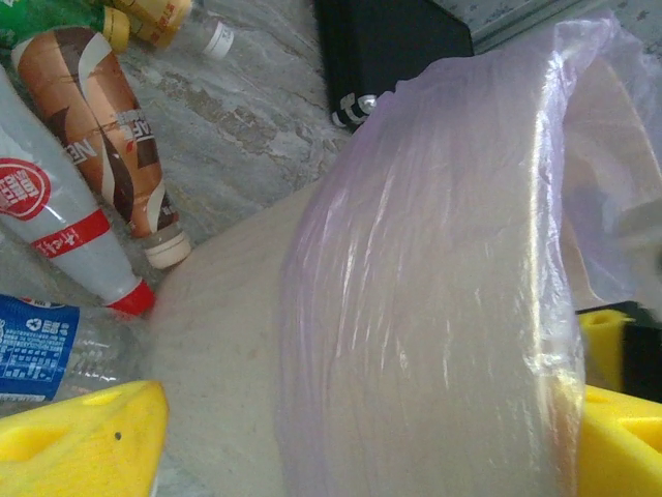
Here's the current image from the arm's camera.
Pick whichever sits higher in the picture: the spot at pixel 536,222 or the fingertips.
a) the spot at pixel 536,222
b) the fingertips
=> a
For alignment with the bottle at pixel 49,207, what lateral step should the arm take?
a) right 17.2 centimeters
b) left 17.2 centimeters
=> b
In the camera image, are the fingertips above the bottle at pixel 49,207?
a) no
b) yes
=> a
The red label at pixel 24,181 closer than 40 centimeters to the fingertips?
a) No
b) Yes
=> b
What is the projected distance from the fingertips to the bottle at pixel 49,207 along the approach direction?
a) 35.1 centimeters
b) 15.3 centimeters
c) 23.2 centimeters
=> b
